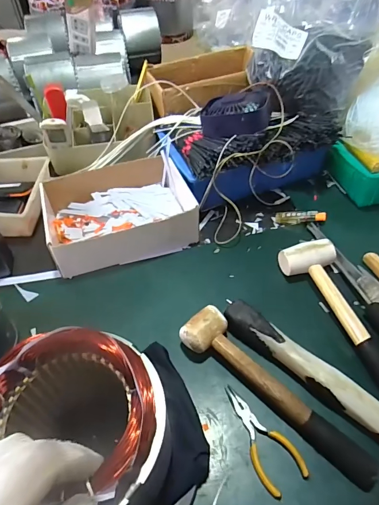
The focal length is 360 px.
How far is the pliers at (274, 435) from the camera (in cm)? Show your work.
Opposite edges: (227, 386), (279, 499)
True size across the view ~ 14.3 cm
Size in the image = sqrt((279 - 227)**2 + (499 - 386)**2) = 124 px
Distance from the camera = focal length * true size / size in the image = 360 * 14.3 / 124 = 41.5 cm
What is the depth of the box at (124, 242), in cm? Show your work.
Opposite edges: (45, 239), (197, 201)
True size across the view ~ 28.1 cm
Size in the image = sqrt((197 - 45)**2 + (239 - 201)**2) = 157 px
Distance from the camera = focal length * true size / size in the image = 360 * 28.1 / 157 = 64.4 cm
